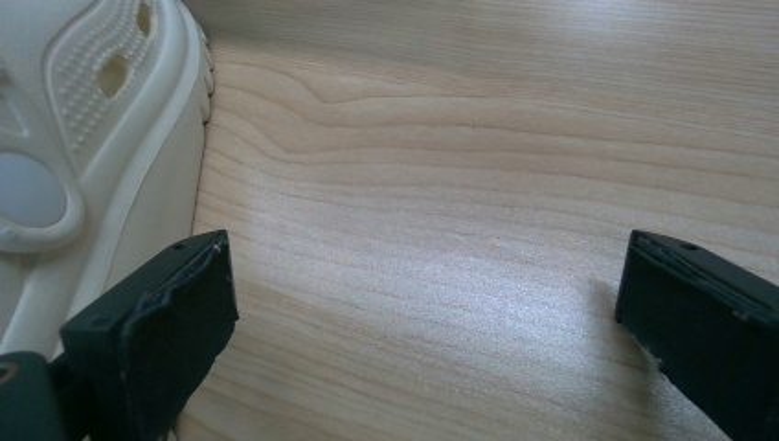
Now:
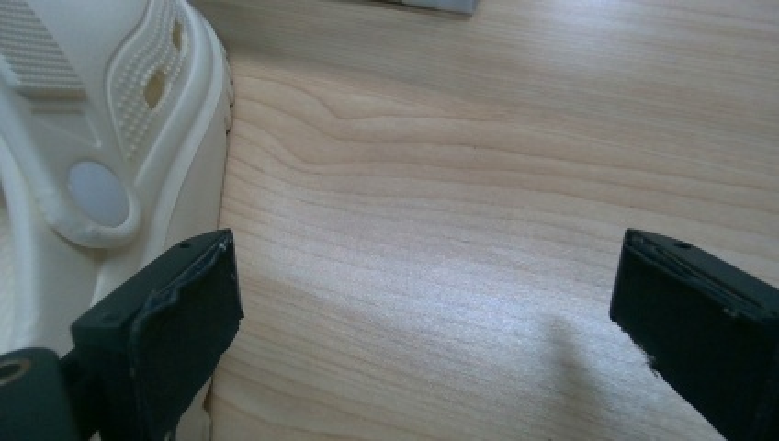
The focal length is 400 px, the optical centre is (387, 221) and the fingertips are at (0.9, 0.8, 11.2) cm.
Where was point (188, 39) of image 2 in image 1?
[157, 23]
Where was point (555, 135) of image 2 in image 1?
[566, 109]
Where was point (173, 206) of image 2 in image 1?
[131, 204]
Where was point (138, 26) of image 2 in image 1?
[92, 6]
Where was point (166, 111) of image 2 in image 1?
[126, 99]
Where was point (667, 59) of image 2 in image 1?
[696, 18]
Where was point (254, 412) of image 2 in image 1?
[224, 431]
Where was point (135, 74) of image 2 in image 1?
[85, 57]
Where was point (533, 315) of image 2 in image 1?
[541, 316]
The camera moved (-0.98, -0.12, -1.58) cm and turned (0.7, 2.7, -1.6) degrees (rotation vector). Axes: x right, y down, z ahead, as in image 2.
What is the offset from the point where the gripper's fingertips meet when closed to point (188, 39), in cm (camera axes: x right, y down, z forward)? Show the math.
Match in image 1: (157, 23)
Lens distortion: small
Corrected for the turn = (157, 23) rotated by (-0.7, -2.7, 1.6) degrees = (138, 17)
Parallax in x = 138 − 188 = -50 px
Pixels from centre = 138 − 387 = -249 px
Depth = (focal length × move right − pixels from centre × move ahead) ÷ parallax = (400 × (-0.98) − (-249) × (-1.58)) ÷ (-50) = (-392 − 393.42) ÷ (-50) = -785.42 ÷ (-50) = 15.7 cm
Right of the camera = (x − centre x) × depth ÷ focal length = (188 − 387) × 15.7 ÷ 400 = -7.8 cm
Down from the camera = (y − centre y) × depth ÷ focal length = (39 − 221) × 15.7 ÷ 400 = -7.1 cm
Offset = (right, down, depth) − fingertips = (-7.8, -7.1, 15.7) − (0.9, 0.8, 11.2) = (-8.7, -7.9, 4.5) cm
Between the fingers? no
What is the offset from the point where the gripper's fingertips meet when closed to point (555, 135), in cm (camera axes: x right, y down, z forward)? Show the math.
Match in image 1: (566, 109)
Lens distortion: small
Corrected for the turn = (566, 109) rotated by (-0.7, -2.7, 1.6) degrees = (546, 121)
Parallax in y = 121 − 135 = -14 px
Pixels from centre = 121 − 221 = -100 px
Depth = (focal length × move down − pixels from centre × move ahead) ÷ parallax = (400 × (-0.12) − (-100) × (-1.58)) ÷ (-14) = (-48 − 158) ÷ (-14) = -206 ÷ (-14) = 14.7 cm
Right of the camera = (x − centre x) × depth ÷ focal length = (555 − 387) × 14.7 ÷ 400 = 6.2 cm
Down from the camera = (y − centre y) × depth ÷ focal length = (135 − 221) × 14.7 ÷ 400 = -3.2 cm
Offset = (right, down, depth) − fingertips = (6.2, -3.2, 14.7) − (0.9, 0.8, 11.2) = (5.3, -4.0, 3.5) cm
Between the fingers? no
